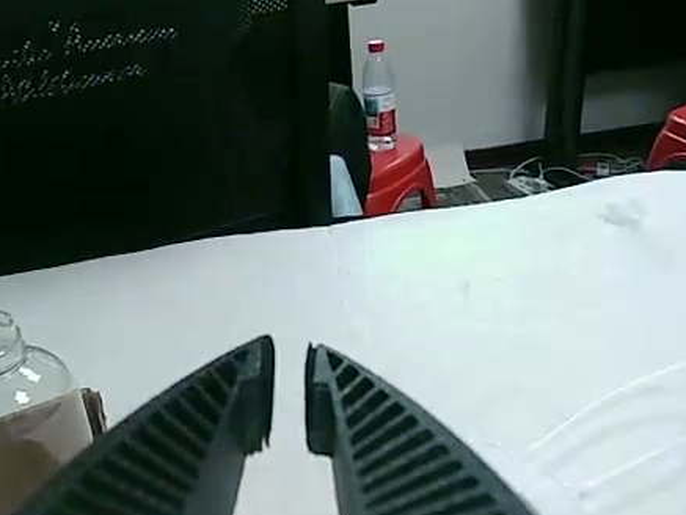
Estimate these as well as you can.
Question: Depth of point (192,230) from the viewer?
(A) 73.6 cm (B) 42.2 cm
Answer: (A)

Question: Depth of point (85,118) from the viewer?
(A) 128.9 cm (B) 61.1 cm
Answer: (B)

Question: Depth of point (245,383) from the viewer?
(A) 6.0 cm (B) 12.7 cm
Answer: (B)

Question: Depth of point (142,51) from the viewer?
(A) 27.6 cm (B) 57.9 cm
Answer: (B)

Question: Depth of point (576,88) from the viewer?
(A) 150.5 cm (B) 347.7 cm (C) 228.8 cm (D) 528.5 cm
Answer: (C)

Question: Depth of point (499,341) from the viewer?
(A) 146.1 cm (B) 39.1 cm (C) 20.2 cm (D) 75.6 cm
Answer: (B)

